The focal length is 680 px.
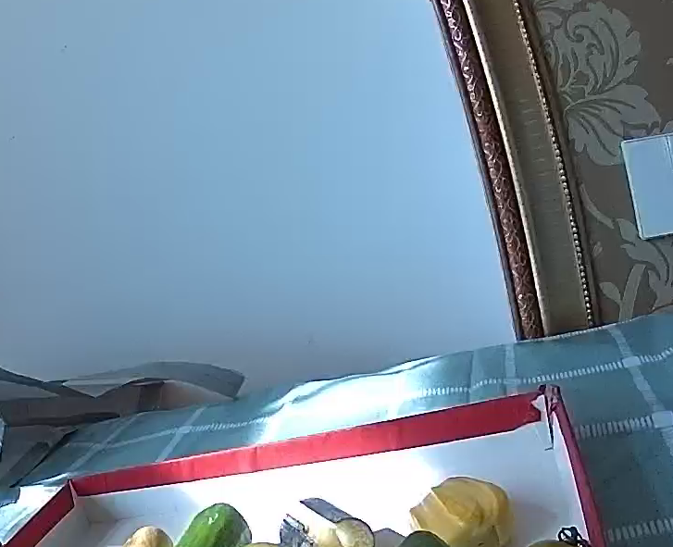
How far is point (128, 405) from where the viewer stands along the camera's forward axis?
71.0 centimetres

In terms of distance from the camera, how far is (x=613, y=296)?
60.6cm

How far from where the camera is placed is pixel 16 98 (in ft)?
2.536

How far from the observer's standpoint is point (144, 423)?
604 mm

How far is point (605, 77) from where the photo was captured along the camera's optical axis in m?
0.571

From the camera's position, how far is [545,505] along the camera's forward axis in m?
0.306

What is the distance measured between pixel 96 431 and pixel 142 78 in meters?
0.391

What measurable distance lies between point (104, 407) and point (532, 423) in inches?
18.42

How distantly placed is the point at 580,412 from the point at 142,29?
0.601 m

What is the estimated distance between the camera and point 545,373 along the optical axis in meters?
0.493

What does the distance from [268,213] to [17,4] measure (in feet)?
1.371

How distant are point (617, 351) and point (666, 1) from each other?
12.83 inches

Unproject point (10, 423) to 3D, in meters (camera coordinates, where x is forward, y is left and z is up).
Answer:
(0.525, 0.273, -0.119)

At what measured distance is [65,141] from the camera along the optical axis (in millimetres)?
770

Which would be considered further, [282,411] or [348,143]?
[348,143]

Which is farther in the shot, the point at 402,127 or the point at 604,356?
the point at 402,127

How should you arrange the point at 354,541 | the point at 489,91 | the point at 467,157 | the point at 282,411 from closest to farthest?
1. the point at 354,541
2. the point at 282,411
3. the point at 489,91
4. the point at 467,157

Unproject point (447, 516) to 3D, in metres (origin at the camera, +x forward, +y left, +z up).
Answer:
(0.290, -0.051, -0.106)

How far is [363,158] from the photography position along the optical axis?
70.8 cm

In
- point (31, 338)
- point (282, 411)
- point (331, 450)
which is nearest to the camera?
point (331, 450)

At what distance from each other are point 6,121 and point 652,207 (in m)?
0.724

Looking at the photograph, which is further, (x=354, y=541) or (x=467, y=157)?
(x=467, y=157)

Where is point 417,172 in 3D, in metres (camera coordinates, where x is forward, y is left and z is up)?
(0.700, -0.082, 0.104)
